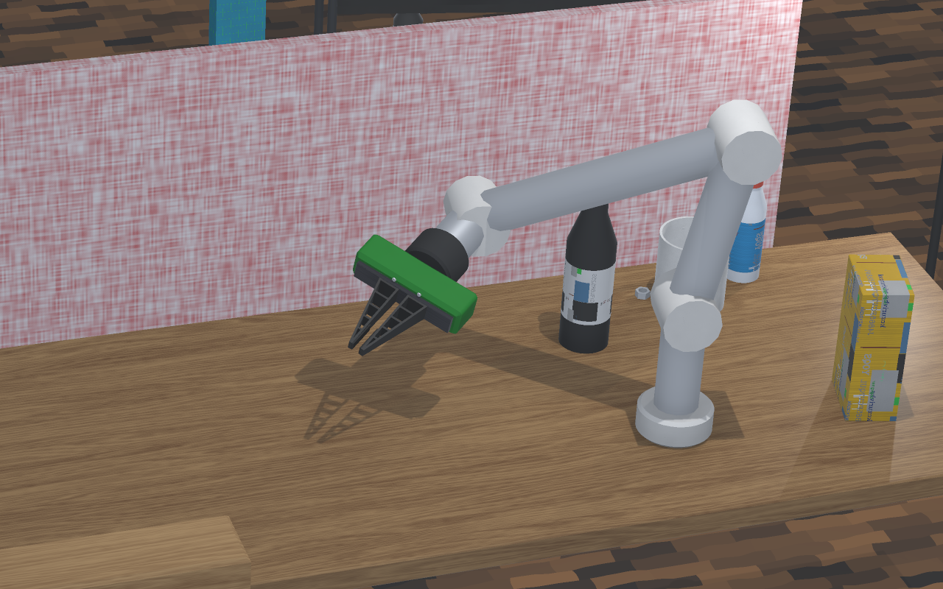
**Question:** what depth is the nut seen at (642, 293) at
Answer in feet.
**Answer:** 13.0

**Question:** how far away is the surface at (856, 343) from the camera in this shot
Answer in feet.
**Answer:** 12.2

**Question:** The bottle seen at (588, 282) and the surface at (861, 95): which is further from the camera?
**Answer:** surface at (861, 95)

